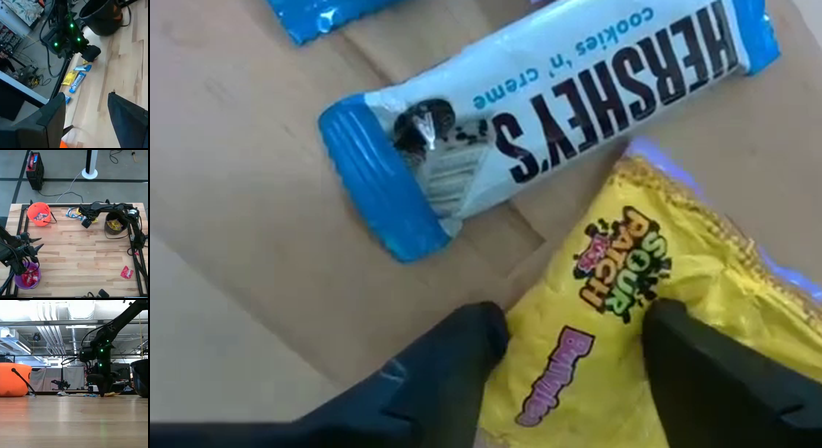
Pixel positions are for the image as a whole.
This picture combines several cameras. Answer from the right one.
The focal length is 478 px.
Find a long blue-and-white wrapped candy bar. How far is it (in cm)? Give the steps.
Pixel: (546, 101)
Opposite edges: (521, 21), (586, 151)
Size in pixels = √((586 − 521)² + (151 − 21)²) = 145 px
True size ≈ 2.6 cm
Distance = focal length × true size ÷ size in pixels = 478 × 2.6 ÷ 145 = 8.6 cm
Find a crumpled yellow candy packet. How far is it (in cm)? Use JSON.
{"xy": [612, 371], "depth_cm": 10.0}
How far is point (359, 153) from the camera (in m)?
0.086
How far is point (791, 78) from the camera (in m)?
0.101
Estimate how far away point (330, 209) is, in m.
0.093
